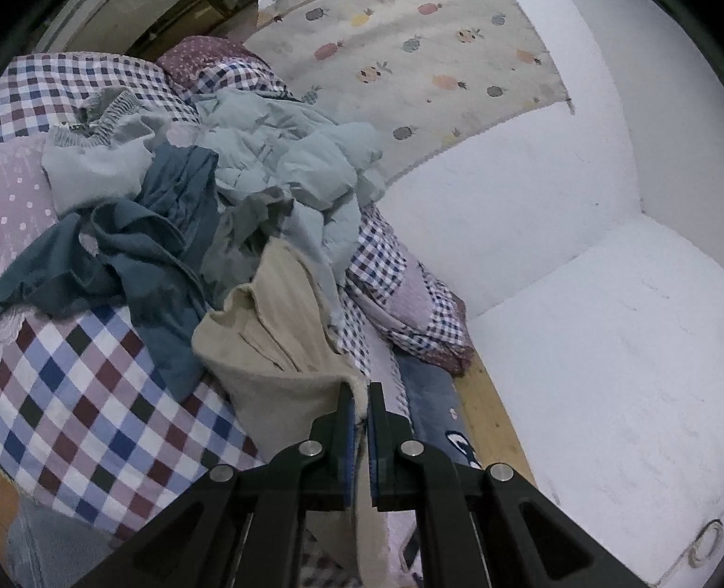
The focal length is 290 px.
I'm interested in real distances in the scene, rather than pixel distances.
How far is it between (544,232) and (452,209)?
697 mm

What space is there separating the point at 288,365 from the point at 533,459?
119.8 centimetres

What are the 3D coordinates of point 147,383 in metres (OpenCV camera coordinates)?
(-0.229, 0.090, 0.233)

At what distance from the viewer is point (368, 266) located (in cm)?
105.4

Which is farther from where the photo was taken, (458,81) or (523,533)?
(458,81)

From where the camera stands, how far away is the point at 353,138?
732 mm

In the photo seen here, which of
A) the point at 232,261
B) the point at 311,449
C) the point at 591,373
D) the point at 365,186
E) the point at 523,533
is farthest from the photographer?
the point at 591,373

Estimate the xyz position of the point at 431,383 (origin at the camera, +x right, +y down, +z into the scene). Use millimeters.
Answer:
(327, 414, 1267)

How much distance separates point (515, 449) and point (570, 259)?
1.422m

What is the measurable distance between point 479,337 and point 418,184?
99.8 cm

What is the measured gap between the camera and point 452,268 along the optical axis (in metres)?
1.662

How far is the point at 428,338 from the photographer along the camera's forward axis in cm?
127.3

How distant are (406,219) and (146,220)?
1.374m

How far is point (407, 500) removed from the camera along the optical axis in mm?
62

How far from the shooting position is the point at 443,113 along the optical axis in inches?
47.55

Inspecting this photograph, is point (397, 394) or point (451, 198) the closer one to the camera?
point (397, 394)

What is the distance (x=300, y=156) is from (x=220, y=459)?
67.5 centimetres

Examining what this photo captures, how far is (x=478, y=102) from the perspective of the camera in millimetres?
1173

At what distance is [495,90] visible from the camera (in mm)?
1130

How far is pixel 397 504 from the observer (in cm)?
6.2

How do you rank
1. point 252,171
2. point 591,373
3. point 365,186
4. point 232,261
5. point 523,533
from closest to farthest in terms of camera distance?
point 523,533
point 232,261
point 252,171
point 365,186
point 591,373

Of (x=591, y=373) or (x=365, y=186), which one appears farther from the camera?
(x=591, y=373)

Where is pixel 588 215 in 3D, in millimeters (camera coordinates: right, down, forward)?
(1594, -588, 1511)
